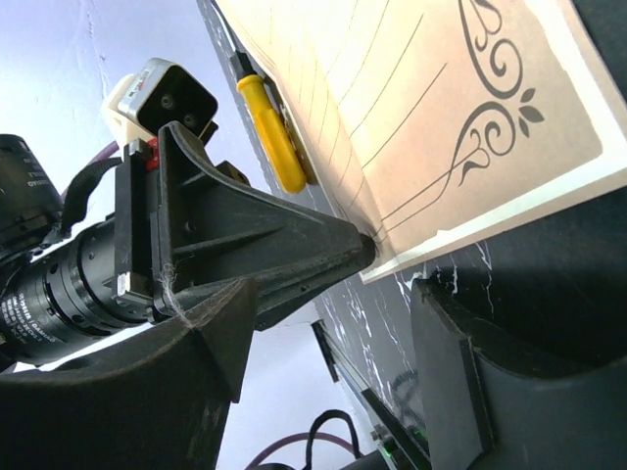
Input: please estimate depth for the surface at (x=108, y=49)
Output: ~54 centimeters
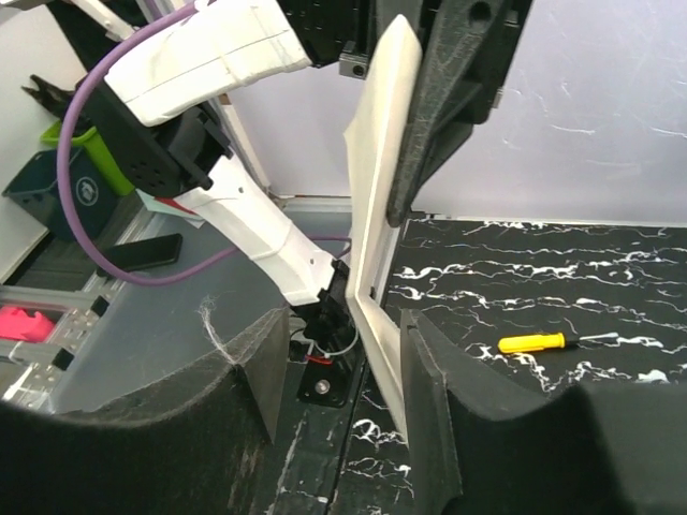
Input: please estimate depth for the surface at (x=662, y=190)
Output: ~68 centimeters
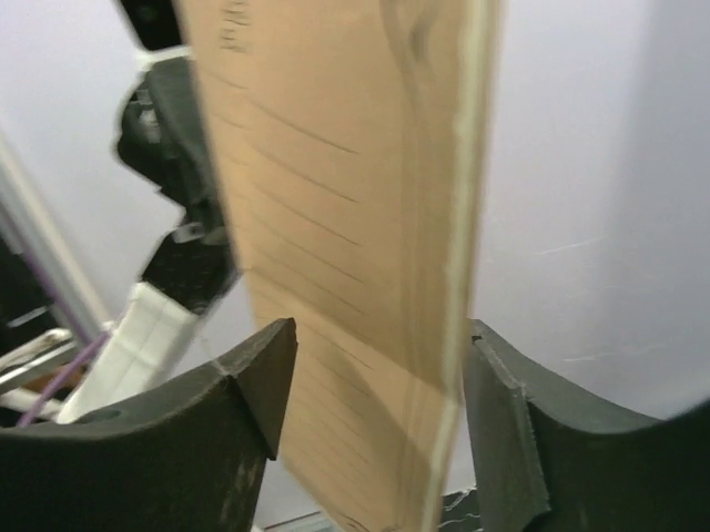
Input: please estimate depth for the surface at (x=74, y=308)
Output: ~74 centimeters
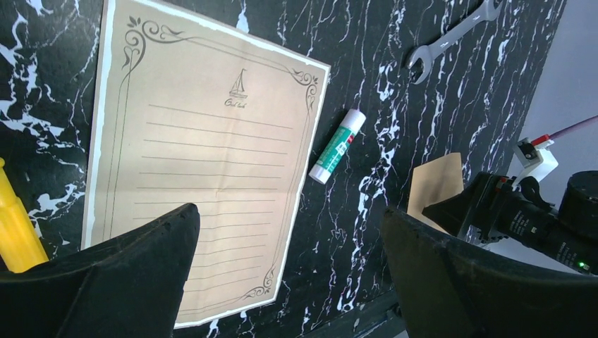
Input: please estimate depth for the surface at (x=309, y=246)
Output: ~35 centimeters
